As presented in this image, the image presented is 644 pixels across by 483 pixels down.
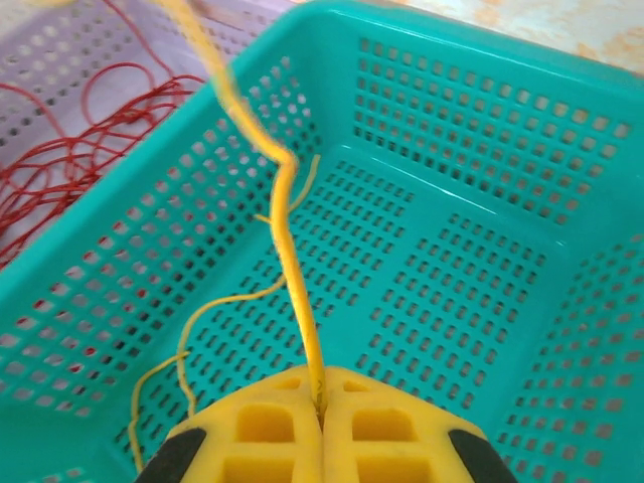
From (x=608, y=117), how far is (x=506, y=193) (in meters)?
0.076

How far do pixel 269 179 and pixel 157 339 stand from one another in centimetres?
13.2

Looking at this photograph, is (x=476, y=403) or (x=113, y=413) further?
(x=113, y=413)

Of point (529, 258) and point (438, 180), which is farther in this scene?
point (438, 180)

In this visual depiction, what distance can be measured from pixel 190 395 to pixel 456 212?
217 millimetres

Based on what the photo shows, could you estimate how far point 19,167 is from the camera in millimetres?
360

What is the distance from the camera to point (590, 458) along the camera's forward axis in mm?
136

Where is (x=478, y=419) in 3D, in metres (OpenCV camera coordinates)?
(0.085, 0.101, 0.218)

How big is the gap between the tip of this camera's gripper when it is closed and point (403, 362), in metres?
0.159

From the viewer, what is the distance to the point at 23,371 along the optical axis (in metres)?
0.199

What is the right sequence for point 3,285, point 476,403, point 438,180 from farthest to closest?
point 438,180
point 476,403
point 3,285

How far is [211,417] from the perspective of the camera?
0.222ft

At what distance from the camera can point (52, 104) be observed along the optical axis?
0.381 m

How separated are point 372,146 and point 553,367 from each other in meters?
0.195

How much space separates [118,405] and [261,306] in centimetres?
10.7

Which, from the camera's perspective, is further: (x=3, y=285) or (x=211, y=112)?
(x=211, y=112)

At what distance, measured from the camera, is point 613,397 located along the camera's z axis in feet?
0.474

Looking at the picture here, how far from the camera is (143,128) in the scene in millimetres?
369

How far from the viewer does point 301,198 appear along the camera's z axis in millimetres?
305

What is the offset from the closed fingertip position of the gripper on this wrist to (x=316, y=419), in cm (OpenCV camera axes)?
(-0.2, -0.4, -2.6)

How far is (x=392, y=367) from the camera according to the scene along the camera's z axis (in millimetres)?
239

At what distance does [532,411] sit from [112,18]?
0.481 metres

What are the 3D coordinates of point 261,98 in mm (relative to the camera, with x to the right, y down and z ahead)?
(-42, -90, 253)

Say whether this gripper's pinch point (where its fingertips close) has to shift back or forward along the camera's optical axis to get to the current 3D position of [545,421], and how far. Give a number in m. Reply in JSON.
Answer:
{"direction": "forward", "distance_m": 0.079}

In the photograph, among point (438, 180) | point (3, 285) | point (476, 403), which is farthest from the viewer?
point (438, 180)

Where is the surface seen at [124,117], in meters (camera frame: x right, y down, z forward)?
(-0.191, -0.115, 0.370)

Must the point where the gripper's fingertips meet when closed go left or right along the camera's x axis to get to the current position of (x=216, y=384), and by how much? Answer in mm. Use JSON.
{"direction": "left", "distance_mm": 69}
